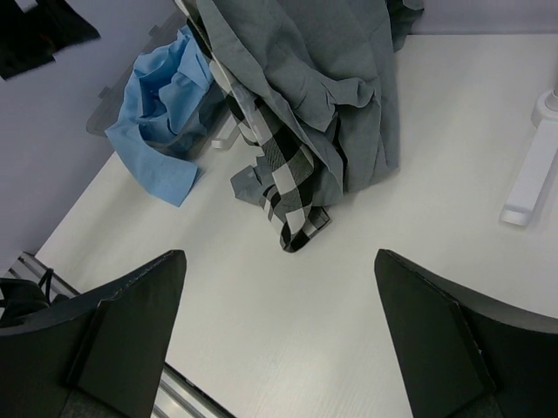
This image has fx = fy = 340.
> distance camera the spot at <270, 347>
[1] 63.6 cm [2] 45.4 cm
[2]
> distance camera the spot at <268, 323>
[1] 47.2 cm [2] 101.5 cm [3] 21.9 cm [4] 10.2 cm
[1]
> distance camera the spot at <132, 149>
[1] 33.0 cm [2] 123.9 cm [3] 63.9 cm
[3]
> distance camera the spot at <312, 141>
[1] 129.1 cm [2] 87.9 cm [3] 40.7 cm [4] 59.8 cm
[3]
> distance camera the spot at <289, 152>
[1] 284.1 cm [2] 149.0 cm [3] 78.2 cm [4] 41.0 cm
[4]
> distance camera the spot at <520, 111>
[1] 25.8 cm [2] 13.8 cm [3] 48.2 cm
[3]
